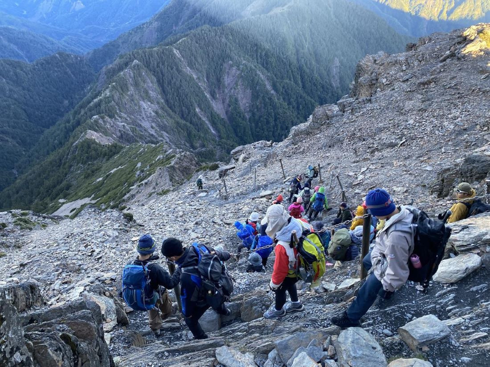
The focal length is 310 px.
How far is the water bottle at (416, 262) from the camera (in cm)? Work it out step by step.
Endpoints: (413, 253), (417, 268)
Real size ≈ 19.6 cm
Size in pixels = √((417 - 413)² + (268 - 253)²) = 16 px
Distance = focal length · real size / size in pixels = 310 · 19.6 / 16 = 379.8 cm
